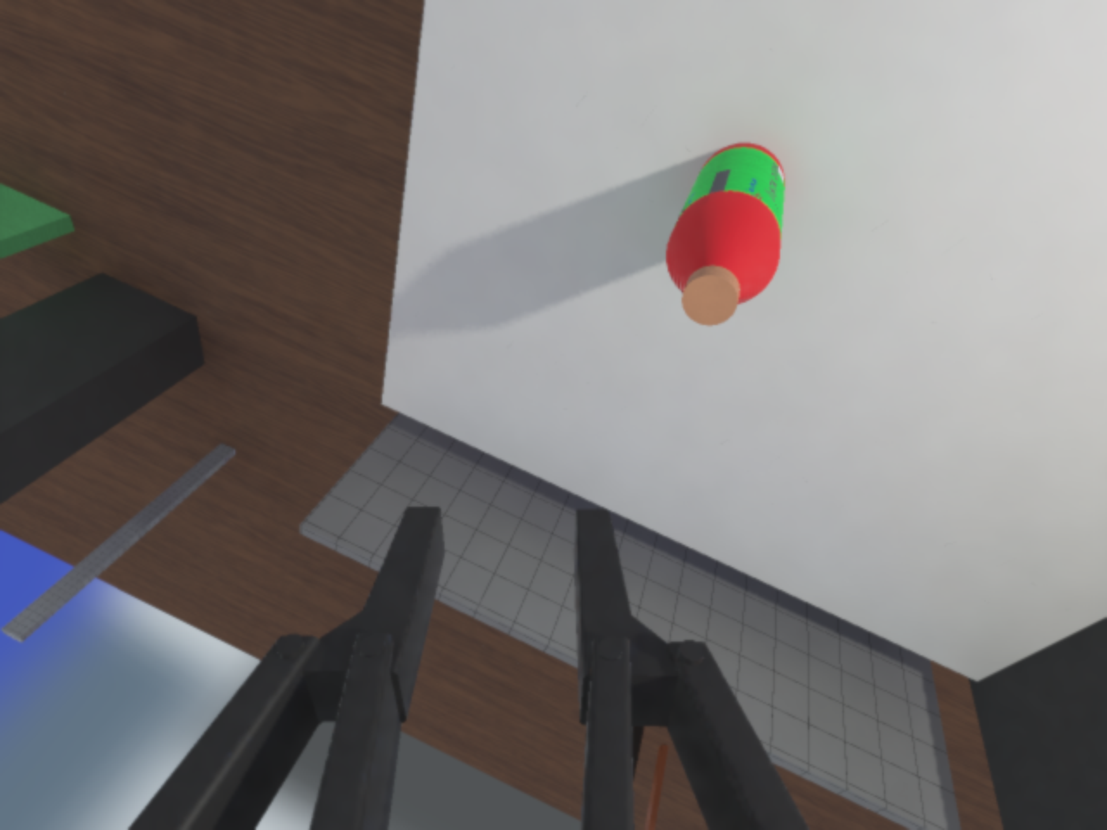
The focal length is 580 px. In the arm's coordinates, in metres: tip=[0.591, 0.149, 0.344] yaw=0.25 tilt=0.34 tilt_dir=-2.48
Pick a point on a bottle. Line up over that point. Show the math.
Bottle: at (729, 232)
Going straight down, the gripper lands at: (705, 143)
Gap right in the image ≈ 0.035 m
Gap up in the image ≈ -0.007 m
Image right, in the arm's axes = (cos(yaw), sin(yaw)) = (cos(0.25), sin(0.25)) = (0.969, 0.247)
Image up, in the arm's axes = (-sin(yaw), cos(yaw)) = (-0.247, 0.969)
Move = gap right × image right + gap up × image up = 0.035 × (0.969, 0.247) + (-0.007) × (-0.247, 0.969) = (0.036, 0.002) m
Target = tip + move = (0.591, 0.149) + (0.036, 0.002) = (0.627, 0.151) m
Length of the move = √(0.036² + 0.002²) = 0.036 m
Lined up already (within 0.02 m)? 0.036 ≥ 0.02, so no
